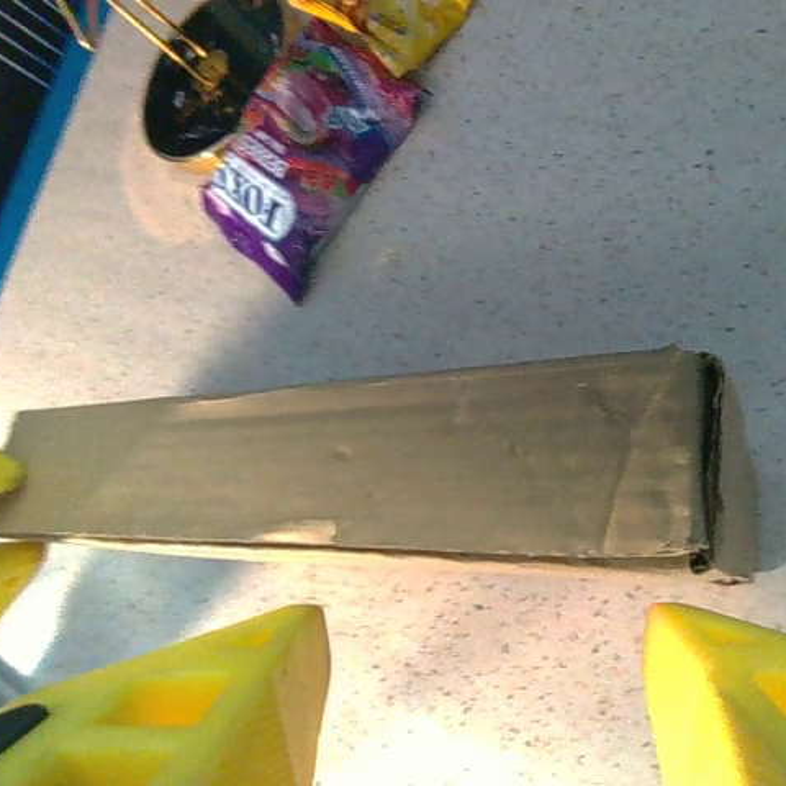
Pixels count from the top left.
Q1. Swiping the purple packet @ (326, 118) toward the gripper: right or left, from the camera's view? Answer in JSON.
A1. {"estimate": "right"}

Q2. Sideways bump of the purple packet @ (326, 118) with the gripper: leading edge is right or left, camera view? Answer in JSON.
A2. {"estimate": "left"}

